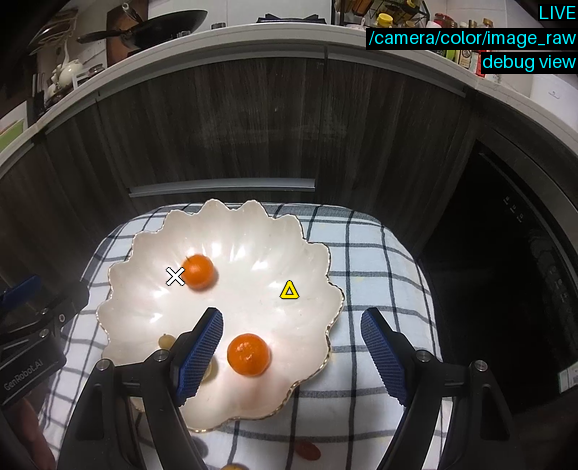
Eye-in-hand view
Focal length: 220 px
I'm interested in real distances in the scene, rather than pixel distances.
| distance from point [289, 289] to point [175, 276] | 16.4 cm |
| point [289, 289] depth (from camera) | 27.7 cm |
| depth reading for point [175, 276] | 28.7 cm |
